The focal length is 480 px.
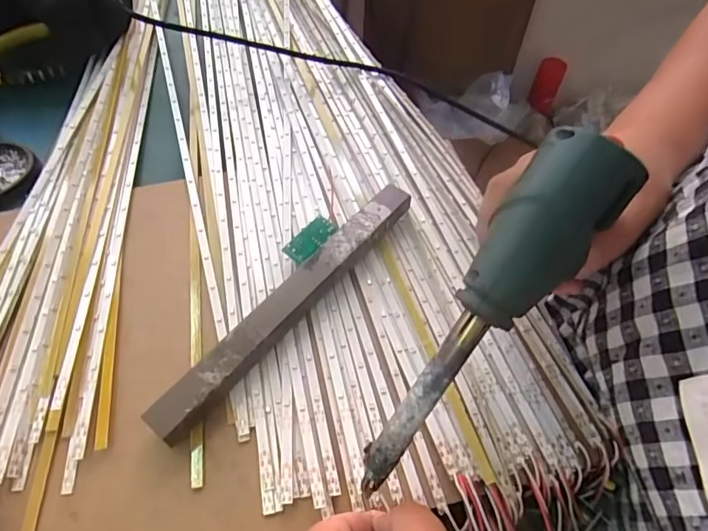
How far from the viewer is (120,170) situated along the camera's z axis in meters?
0.367

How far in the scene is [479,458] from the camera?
264 mm

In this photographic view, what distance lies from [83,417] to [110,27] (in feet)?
1.144

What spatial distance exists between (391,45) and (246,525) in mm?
1478

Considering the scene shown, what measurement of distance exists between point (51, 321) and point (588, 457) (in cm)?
32.8

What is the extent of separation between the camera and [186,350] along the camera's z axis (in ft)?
0.933

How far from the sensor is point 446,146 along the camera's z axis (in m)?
0.398

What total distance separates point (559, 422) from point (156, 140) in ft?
1.200

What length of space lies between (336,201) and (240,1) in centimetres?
30.1

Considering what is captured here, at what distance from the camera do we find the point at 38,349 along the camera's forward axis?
0.279 m

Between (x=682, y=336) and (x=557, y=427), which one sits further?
(x=557, y=427)

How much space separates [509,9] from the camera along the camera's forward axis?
147.2cm

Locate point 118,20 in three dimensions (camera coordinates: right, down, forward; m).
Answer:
(-0.209, -0.217, 0.415)

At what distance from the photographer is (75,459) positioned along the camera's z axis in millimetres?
244

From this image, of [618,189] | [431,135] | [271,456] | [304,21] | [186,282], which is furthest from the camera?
[304,21]

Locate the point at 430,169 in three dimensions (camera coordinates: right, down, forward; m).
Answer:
(0.060, -0.075, 0.382)

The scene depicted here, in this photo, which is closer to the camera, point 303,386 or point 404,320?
point 303,386

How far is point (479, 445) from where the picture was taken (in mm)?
268

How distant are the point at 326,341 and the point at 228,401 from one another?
67 mm

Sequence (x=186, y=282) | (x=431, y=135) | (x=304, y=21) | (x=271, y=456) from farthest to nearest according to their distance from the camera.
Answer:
(x=304, y=21)
(x=431, y=135)
(x=186, y=282)
(x=271, y=456)

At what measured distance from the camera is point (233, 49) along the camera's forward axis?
451 millimetres

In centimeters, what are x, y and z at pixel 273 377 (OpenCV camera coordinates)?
(-4.7, 6.6, 27.9)

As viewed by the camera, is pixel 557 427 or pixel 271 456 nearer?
pixel 271 456
